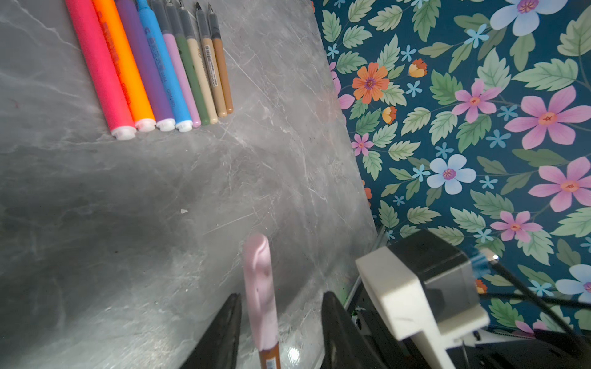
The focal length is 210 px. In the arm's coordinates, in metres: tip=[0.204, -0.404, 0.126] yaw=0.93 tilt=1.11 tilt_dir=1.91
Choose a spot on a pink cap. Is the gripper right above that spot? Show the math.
Pink cap: pixel (260, 293)
Going straight down, the gripper lands at: (173, 293)
Error right in the image: about -0.013 m (as if seen from straight overhead; perspective puts the point's pixel right of the landing spot)
Error up in the image: about 0.006 m
Image right, in the arm's axes = (cos(yaw), sin(yaw)) = (cos(0.93), sin(0.93)) = (0.598, 0.802)
Image up, in the arm's axes = (-sin(yaw), cos(yaw)) = (-0.802, 0.598)
Move = error right * image right + error up * image up = -0.013 * (0.598, 0.802) + 0.006 * (-0.802, 0.598) = (-0.013, -0.007) m
Target = tip + move = (0.204, -0.404) + (-0.013, -0.007) = (0.191, -0.411) m
Distance to move = sqrt((-0.013)^2 + (-0.007)^2) = 0.015 m
Lined up (within 0.02 m)? 0.015 < 0.02, so yes
